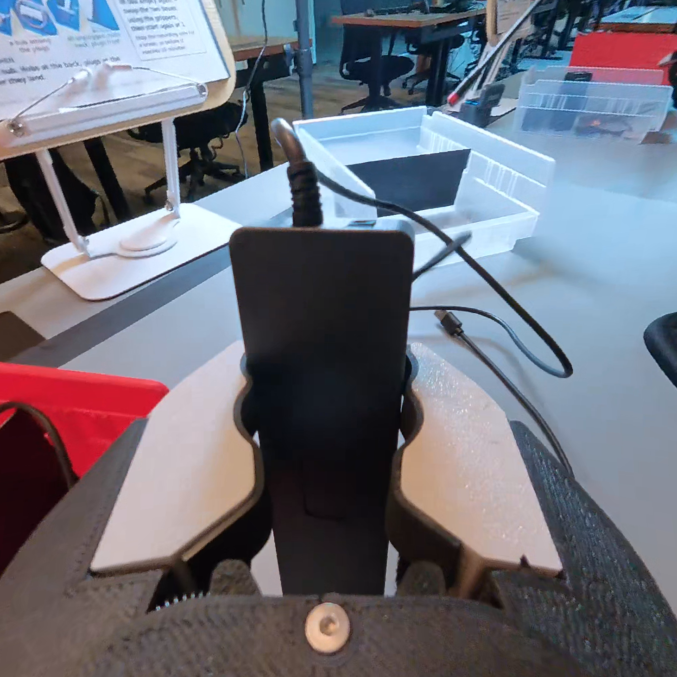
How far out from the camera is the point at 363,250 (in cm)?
9.1

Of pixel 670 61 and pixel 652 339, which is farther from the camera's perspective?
pixel 670 61

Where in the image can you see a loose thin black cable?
(512, 335)

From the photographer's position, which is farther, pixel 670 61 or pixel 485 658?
pixel 670 61

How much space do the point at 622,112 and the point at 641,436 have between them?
84.1cm

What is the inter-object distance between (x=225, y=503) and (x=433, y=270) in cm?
42.5

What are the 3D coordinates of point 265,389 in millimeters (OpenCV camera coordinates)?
(-22, 16, 109)

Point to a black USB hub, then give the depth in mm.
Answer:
(321,312), 98 mm

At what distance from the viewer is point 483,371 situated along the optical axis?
0.330m

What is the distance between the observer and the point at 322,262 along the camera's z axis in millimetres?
93

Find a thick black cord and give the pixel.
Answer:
[303, 187]

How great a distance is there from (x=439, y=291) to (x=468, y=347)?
0.298 feet

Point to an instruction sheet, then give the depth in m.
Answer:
[44,24], 0.348 m

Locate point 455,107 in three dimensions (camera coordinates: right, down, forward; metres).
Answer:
(0.326, -0.634, 1.119)

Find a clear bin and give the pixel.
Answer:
[439,178]

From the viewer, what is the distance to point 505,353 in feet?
1.141

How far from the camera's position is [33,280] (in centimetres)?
45.0

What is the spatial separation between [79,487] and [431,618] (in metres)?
0.068

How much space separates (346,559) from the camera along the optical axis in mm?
129

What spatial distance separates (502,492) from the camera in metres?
0.072

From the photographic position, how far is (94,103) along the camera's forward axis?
37.7 cm
